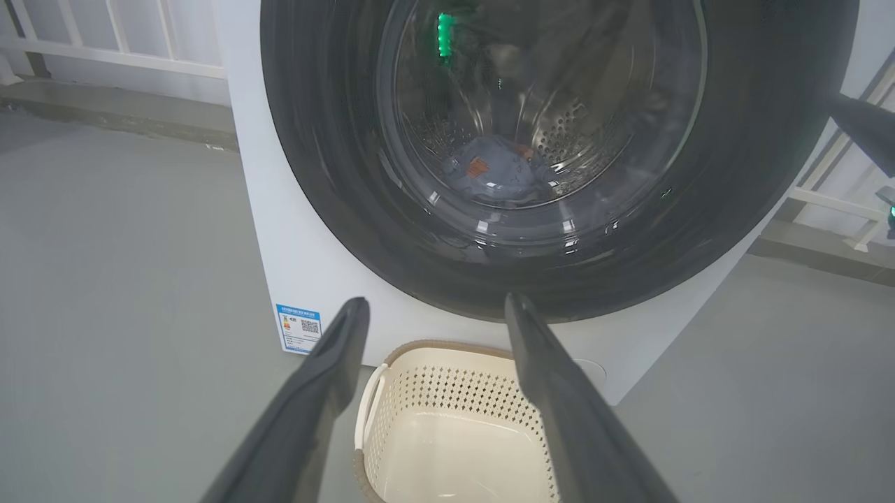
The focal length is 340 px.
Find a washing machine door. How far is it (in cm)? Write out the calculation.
Position in the image: (329, 139)
Edges: (288, 161), (802, 161)
Size in pixels = 802 − 288 = 514 px
Actual size ≈ 45.3 cm
Depth = focal length × actual size / size in pixels = 340 × 45.3 / 514 = 30.0 cm
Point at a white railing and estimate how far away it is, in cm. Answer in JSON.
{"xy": [112, 56], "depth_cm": 90.6}
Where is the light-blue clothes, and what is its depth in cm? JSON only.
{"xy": [490, 175], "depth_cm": 44.7}
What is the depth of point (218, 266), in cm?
69.2
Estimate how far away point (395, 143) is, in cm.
35.6
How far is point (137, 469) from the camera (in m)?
0.399
